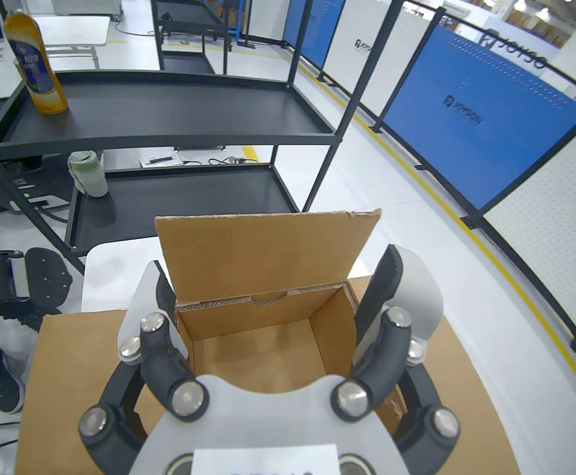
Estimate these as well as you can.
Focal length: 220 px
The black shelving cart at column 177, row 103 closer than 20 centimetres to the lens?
no
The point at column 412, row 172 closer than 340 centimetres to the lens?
yes
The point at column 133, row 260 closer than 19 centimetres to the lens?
no
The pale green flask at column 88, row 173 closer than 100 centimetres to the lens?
yes
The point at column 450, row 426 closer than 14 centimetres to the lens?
yes
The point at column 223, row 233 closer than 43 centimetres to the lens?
yes
